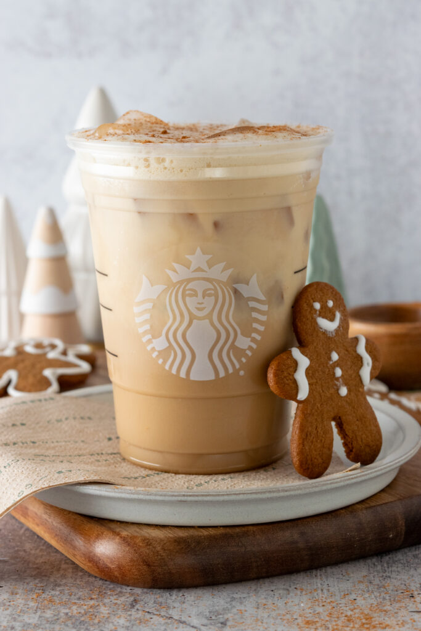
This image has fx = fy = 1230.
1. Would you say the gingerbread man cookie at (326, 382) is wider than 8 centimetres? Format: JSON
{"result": false}
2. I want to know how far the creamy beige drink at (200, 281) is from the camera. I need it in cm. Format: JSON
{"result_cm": 40.2}
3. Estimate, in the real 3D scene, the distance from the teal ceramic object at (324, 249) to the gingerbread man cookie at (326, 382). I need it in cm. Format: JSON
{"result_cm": 22.9}
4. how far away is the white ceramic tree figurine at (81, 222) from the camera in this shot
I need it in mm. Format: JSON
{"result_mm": 671}
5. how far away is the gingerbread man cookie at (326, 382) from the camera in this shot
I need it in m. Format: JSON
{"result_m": 0.417}
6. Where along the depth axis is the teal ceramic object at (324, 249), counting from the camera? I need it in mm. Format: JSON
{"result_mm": 638}
